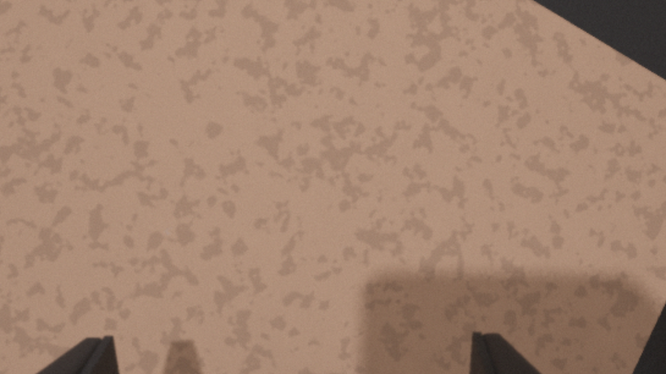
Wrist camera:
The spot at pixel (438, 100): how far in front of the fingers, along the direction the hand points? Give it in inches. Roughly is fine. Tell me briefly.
The approach-axis offset between the TCP and the spot at pixel (438, 100) is 2 inches.
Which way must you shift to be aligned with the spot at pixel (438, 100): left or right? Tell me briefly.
To line up with the spot at pixel (438, 100), the gripper must shift right.
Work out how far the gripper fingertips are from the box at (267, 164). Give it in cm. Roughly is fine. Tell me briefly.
The distance from the fingertips to the box at (267, 164) is 5 centimeters.
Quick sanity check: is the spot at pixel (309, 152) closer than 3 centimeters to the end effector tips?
no
